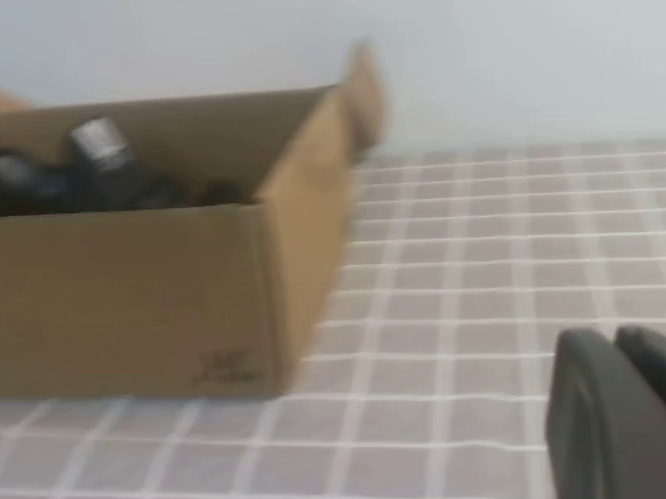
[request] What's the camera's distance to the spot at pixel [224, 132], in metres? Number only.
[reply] 0.600
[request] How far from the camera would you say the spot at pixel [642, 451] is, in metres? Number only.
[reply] 0.078
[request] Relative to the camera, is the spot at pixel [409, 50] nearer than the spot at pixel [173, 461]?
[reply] No
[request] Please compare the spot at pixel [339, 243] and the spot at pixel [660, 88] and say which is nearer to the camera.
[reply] spot at pixel [339, 243]
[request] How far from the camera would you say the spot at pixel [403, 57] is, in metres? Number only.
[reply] 0.730
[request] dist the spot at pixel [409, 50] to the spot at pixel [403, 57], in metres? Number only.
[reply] 0.009
